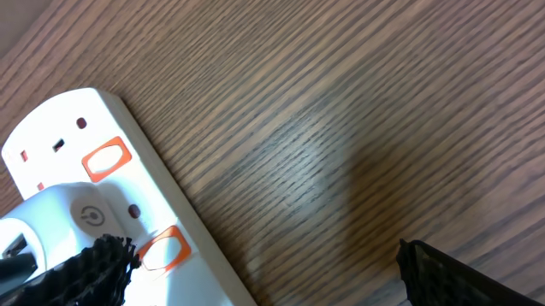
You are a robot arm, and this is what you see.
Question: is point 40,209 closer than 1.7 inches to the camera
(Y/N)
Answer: N

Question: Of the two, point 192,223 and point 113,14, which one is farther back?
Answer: Point 113,14

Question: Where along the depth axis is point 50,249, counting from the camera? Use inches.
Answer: 3.8 inches

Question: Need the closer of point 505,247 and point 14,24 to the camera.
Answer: Point 505,247

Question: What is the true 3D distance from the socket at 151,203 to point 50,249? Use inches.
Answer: 1.6 inches

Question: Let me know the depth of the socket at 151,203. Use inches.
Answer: 5.1 inches

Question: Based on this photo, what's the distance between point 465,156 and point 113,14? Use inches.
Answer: 8.2 inches

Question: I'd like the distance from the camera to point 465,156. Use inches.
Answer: 4.7 inches

